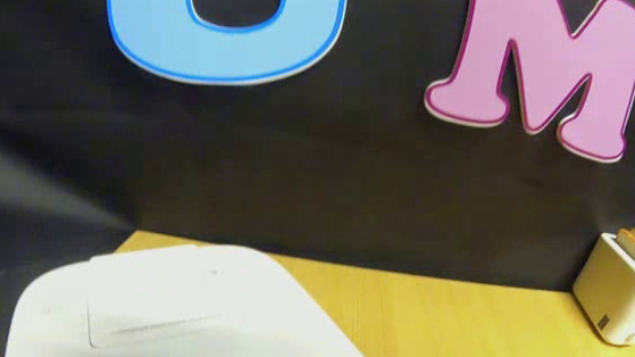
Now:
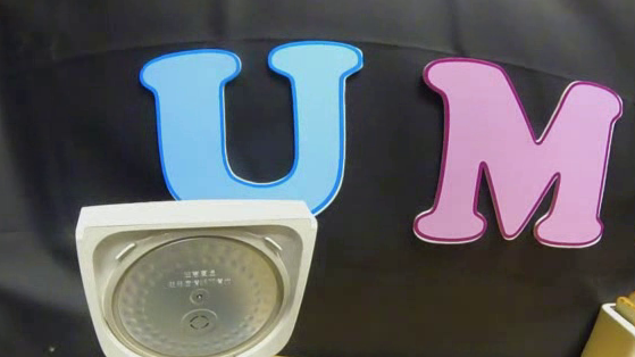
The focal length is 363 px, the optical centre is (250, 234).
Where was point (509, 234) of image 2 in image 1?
[532, 127]
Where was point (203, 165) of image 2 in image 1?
[161, 9]
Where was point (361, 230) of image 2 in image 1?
[360, 94]
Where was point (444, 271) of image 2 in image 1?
[452, 159]
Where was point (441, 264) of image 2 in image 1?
[450, 150]
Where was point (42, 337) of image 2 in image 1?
out of view
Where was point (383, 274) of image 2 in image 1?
[379, 156]
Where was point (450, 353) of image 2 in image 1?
[442, 261]
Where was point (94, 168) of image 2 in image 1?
[29, 31]
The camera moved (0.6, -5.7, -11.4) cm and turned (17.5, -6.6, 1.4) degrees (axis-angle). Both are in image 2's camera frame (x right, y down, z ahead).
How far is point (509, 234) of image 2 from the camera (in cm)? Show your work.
Same point in image 1: (532, 127)
Lens distortion: too large to triangulate
Estimated depth ≈ 45.9 cm
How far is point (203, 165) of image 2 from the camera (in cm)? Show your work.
Same point in image 1: (161, 9)
Lens distortion: too large to triangulate
Estimated depth ≈ 53.9 cm
